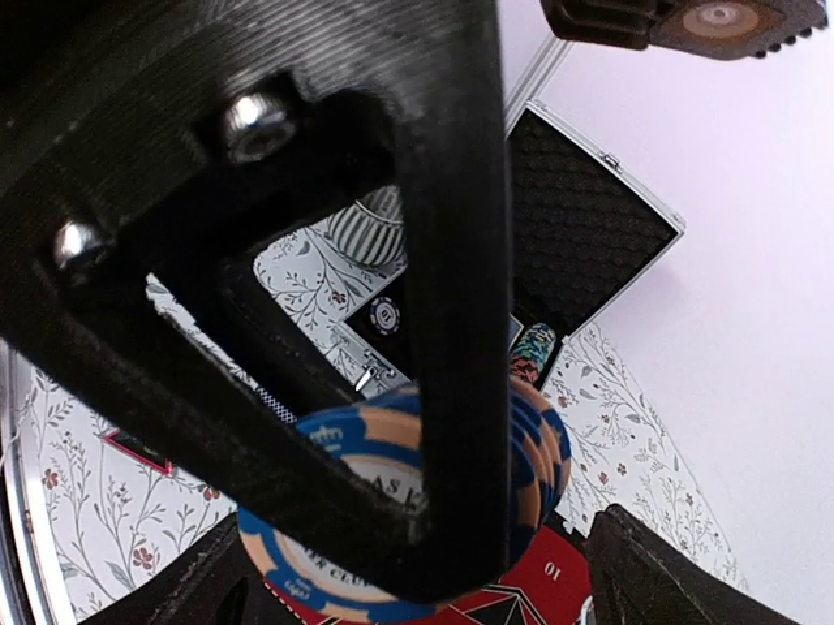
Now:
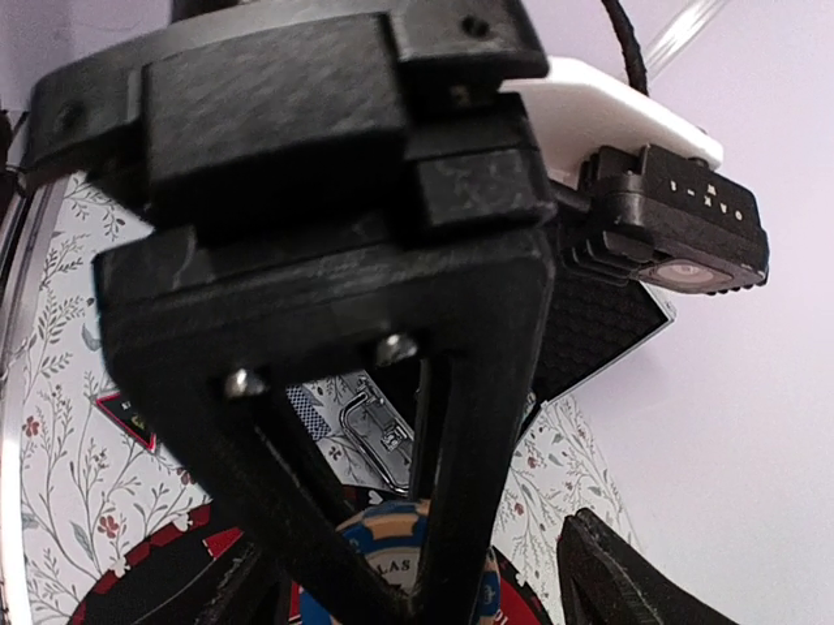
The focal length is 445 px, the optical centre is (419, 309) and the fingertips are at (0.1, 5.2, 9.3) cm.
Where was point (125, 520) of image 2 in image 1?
[158, 548]
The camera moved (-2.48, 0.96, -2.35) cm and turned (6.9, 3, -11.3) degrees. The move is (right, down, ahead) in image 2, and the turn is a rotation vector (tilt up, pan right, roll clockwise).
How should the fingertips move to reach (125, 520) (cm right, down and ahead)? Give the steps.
Match in image 1: (158, 548)
Lens distortion: too large to triangulate
Estimated depth ≈ 23.9 cm
Right of the camera ≈ -20.5 cm
Down from the camera ≈ 14.7 cm
From the fingertips = (right, down, depth) − fingertips = (-20.5, 14.7, 23.9) − (0.1, 5.2, 9.3) = (-20.6, 9.5, 14.6) cm
If I closed now, would that point be between the fingertips? no
